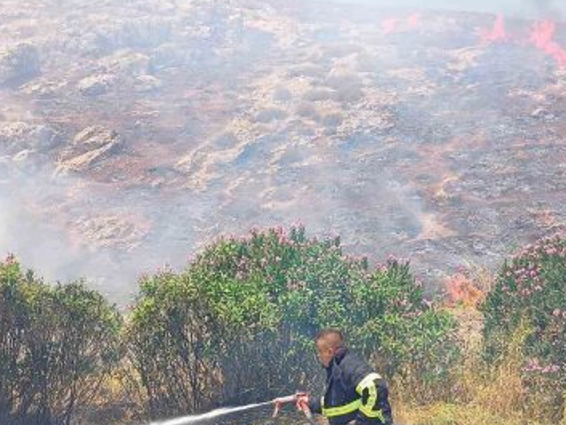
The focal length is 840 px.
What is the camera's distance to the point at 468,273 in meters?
15.0

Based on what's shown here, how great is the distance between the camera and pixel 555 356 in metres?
8.69

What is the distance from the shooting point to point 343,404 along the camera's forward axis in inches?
243

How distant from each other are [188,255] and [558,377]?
10.0 meters

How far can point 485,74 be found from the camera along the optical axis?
28.6m

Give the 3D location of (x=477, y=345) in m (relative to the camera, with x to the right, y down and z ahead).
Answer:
(2.26, 1.55, 9.66)

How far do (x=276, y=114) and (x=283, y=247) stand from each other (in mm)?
16149

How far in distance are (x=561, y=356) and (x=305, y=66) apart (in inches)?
895

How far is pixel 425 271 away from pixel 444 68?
15617 mm

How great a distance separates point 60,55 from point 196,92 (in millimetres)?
5400

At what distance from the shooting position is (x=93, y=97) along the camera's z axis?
26935 mm

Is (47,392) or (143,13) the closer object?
(47,392)

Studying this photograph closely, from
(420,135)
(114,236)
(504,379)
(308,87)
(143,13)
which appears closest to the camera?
(504,379)

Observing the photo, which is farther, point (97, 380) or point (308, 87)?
point (308, 87)

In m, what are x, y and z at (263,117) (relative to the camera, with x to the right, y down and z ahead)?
(-0.56, -2.80, 25.12)

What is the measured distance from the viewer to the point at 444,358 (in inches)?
357

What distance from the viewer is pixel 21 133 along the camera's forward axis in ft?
76.4

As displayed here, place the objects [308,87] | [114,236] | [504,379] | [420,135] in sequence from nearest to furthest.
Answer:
[504,379]
[114,236]
[420,135]
[308,87]

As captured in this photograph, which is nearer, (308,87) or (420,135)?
(420,135)

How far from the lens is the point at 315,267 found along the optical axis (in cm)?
943

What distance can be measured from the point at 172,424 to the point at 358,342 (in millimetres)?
2099

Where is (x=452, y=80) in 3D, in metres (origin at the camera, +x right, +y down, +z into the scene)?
(5.75, -4.46, 28.14)

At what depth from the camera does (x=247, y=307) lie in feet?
28.5
